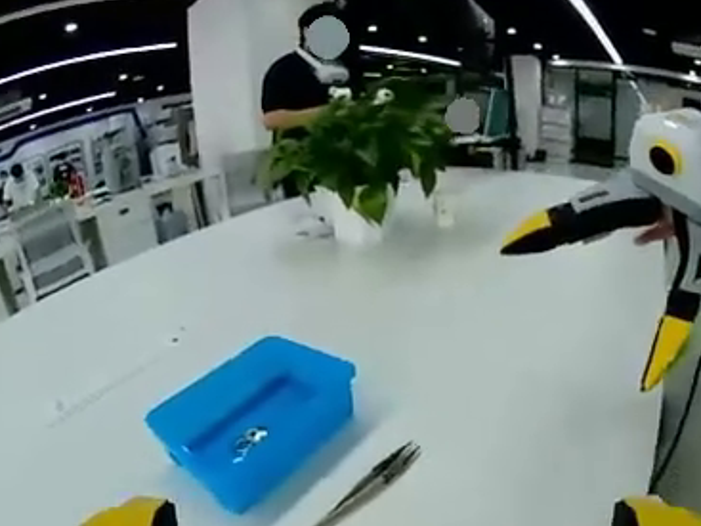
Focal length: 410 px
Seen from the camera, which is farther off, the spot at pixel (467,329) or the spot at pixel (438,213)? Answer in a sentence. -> That would be the spot at pixel (438,213).
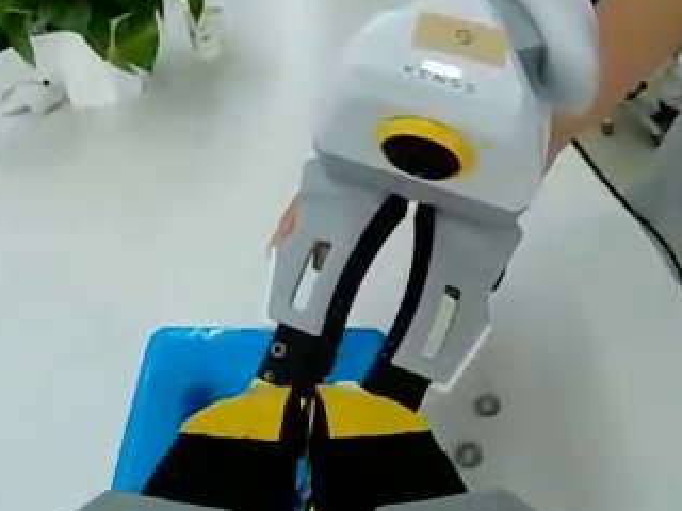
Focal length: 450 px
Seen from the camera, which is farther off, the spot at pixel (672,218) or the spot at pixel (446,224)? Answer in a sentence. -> That would be the spot at pixel (672,218).
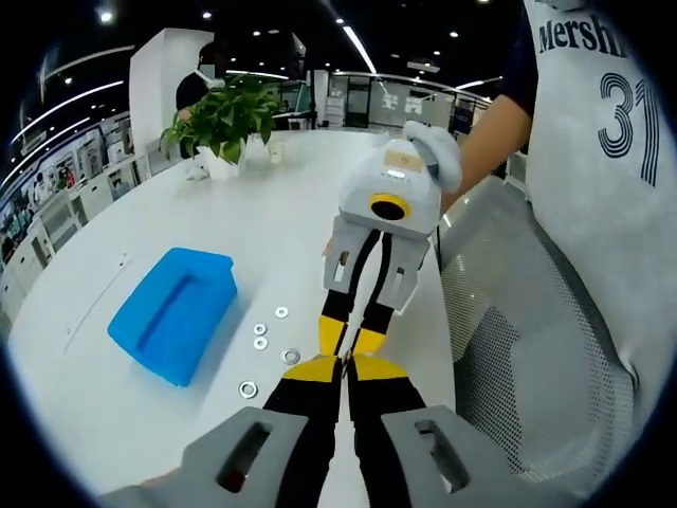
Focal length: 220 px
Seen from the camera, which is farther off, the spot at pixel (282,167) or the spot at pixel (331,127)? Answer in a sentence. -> That would be the spot at pixel (331,127).
